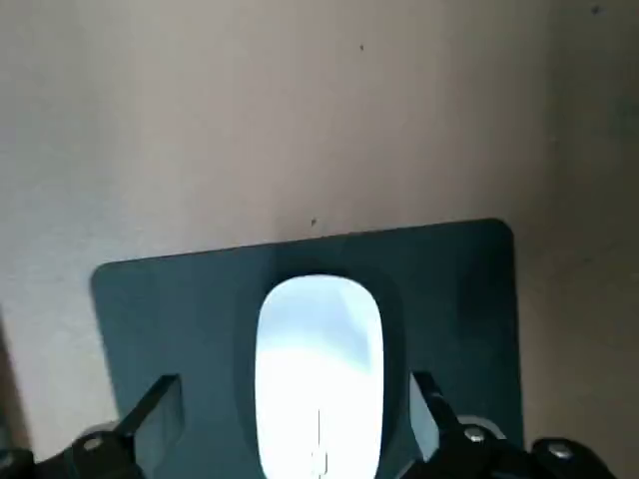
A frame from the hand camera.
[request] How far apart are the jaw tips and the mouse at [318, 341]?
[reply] The fingertips are 2.1 cm from the mouse at [318, 341].
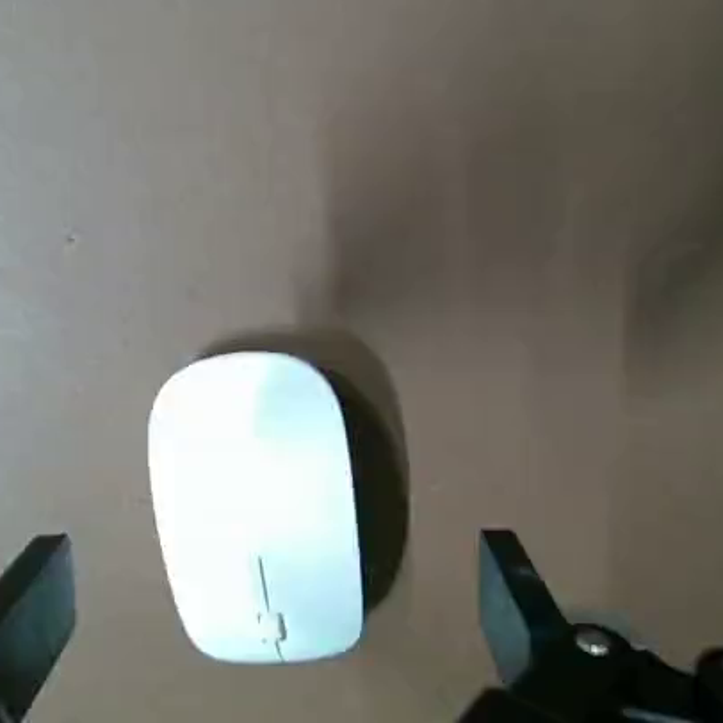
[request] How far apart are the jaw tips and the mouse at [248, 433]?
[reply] The fingertips are 4.7 cm from the mouse at [248, 433].
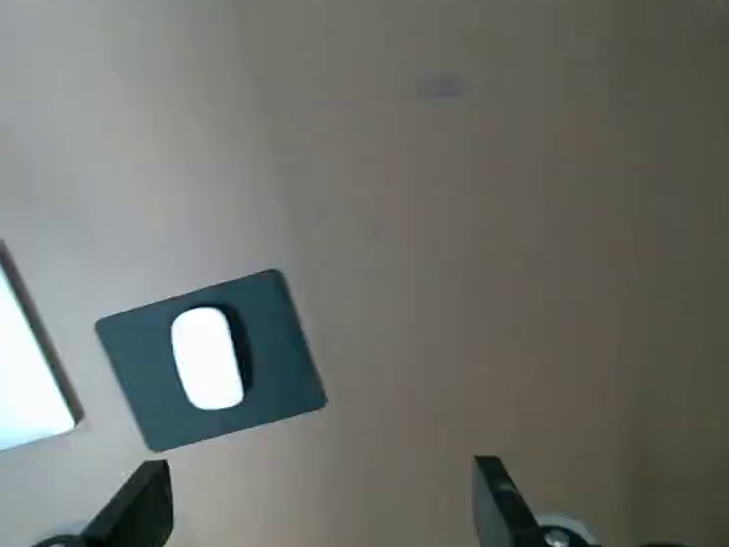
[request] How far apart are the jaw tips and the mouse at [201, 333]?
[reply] The fingertips are 39.1 cm from the mouse at [201, 333].
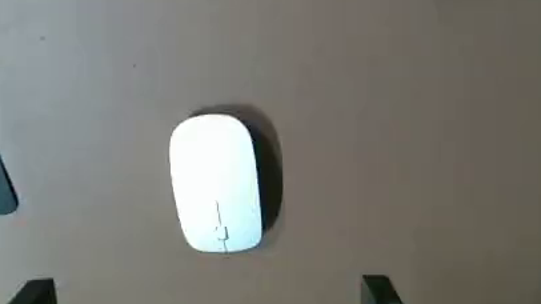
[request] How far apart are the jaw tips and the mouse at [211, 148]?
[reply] The fingertips are 18.9 cm from the mouse at [211, 148].
